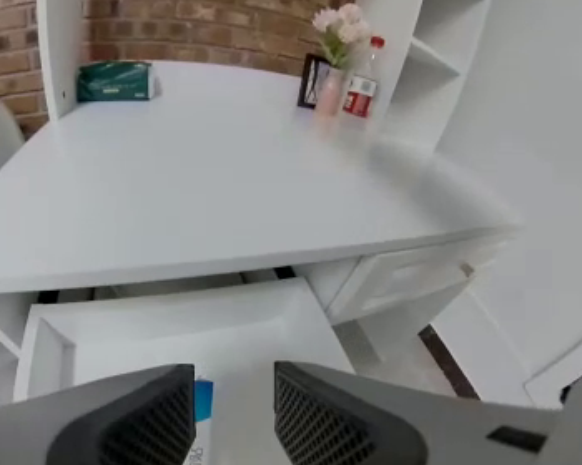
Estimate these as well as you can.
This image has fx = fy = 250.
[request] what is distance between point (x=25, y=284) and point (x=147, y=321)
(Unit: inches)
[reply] 6.4
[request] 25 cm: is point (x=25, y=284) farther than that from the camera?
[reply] No.
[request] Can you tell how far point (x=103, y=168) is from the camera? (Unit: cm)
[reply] 20.9
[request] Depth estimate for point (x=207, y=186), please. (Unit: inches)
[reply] 9.1
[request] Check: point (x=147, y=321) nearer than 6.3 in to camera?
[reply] No.
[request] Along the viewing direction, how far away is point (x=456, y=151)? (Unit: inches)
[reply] 38.9
